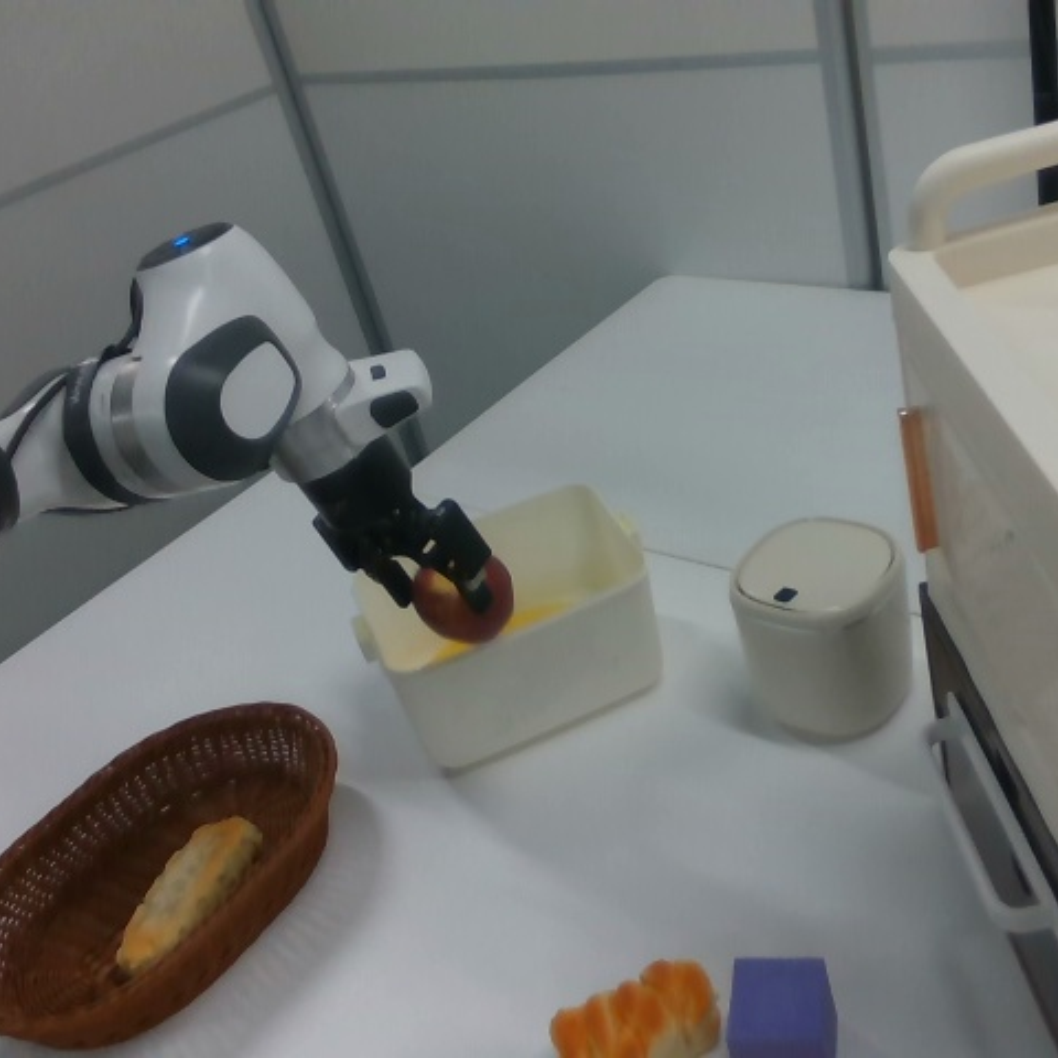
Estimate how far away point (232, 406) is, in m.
0.829
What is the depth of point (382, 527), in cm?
101.5
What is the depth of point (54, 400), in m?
0.863
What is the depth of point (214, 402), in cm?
82.0
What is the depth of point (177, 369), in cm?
81.8
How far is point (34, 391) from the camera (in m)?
0.885
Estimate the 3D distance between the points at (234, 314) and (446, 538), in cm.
22.4
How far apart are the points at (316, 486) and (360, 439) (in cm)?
5.4
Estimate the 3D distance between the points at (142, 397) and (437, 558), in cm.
26.8
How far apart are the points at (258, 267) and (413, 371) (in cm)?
12.9
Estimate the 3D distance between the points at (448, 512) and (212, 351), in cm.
22.1
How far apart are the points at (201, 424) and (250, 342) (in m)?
0.066
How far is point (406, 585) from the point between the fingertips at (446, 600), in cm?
4.2
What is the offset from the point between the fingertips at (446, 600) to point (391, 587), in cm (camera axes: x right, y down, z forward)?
-4.6, -1.0, 0.7
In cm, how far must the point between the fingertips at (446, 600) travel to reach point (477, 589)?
5.8
